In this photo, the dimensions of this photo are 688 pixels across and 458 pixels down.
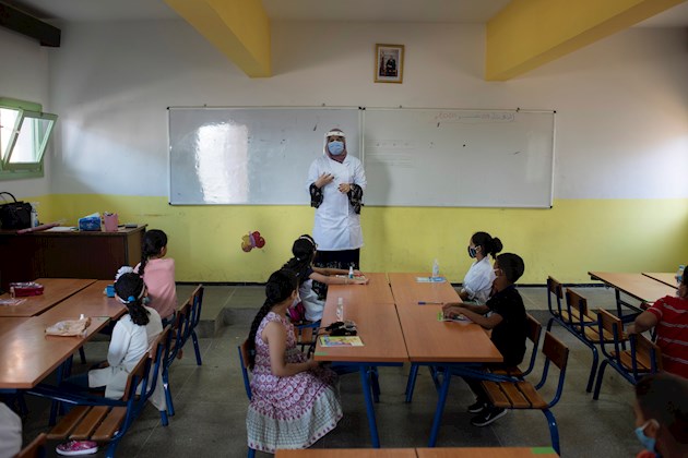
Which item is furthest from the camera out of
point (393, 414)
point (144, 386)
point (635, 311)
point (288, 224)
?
point (288, 224)

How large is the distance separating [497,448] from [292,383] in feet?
4.17

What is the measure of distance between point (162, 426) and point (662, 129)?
625cm

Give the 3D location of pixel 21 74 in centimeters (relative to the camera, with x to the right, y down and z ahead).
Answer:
(-352, -169, 582)

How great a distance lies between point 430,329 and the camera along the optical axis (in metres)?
3.23

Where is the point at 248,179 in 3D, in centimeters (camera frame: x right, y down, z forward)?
(-115, -60, 641)

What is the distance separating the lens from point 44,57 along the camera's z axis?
20.4ft

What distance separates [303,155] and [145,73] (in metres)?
2.08

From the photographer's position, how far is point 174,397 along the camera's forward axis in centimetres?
397

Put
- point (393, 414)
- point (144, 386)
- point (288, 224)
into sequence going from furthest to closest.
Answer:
point (288, 224), point (393, 414), point (144, 386)

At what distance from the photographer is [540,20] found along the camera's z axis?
4.70m

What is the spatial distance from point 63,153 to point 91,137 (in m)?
0.39

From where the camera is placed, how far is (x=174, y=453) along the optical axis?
3.24 metres

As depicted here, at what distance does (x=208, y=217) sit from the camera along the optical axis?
6480mm

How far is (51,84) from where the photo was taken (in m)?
6.33

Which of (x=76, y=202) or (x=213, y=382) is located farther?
(x=76, y=202)

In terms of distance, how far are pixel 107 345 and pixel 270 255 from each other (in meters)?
2.17

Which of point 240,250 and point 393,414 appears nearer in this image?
point 393,414

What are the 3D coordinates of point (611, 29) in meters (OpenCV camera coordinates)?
(1.96, -1.47, 3.92)

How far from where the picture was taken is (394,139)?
248 inches

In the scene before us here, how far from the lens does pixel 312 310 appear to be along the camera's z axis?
13.7 ft

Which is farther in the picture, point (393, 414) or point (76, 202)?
point (76, 202)

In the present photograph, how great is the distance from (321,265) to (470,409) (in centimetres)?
201
